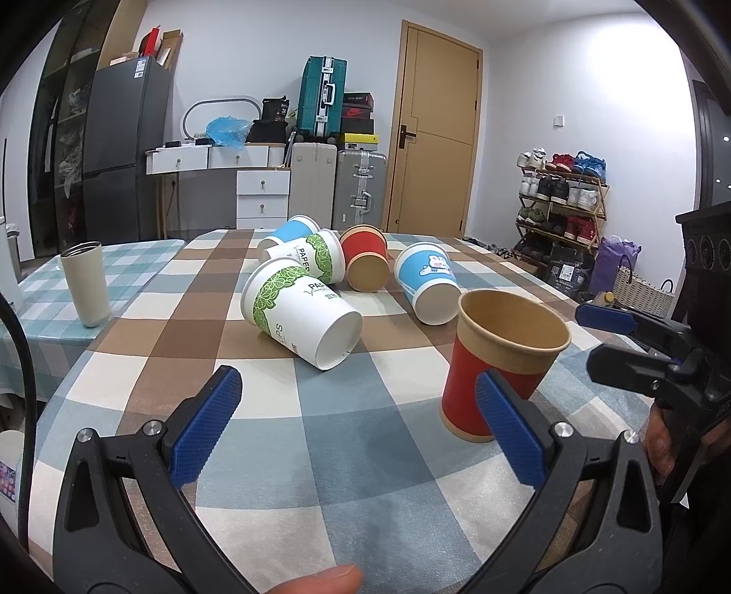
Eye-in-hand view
<question>please estimate depth for the point at (x=430, y=129)
In millimetres, please. No need to be exact.</question>
<answer>Roughly 2458 millimeters</answer>
<question>If I'm looking through this camera, how far away is the green-leaf cup at (x=301, y=311)? In millimetres, please. No need to be exact.</question>
<answer>Roughly 234 millimeters</answer>
<question>Which is nearer to the camera, would you say: the point at (x=553, y=217) or the point at (x=388, y=442)?</question>
<answer>The point at (x=388, y=442)</answer>
<question>Is the point at (x=311, y=407) less than 500 millimeters away from where the picture was taken?</question>
<answer>Yes</answer>
<question>Range to the point at (x=433, y=389)? In millimetres, please. No need to be exact.</question>
<answer>Roughly 250 millimeters</answer>
<question>How much distance separates the camera from the point at (x=452, y=105)? In millimetres, please. No need to be exact.</question>
<answer>Roughly 2386 millimeters</answer>
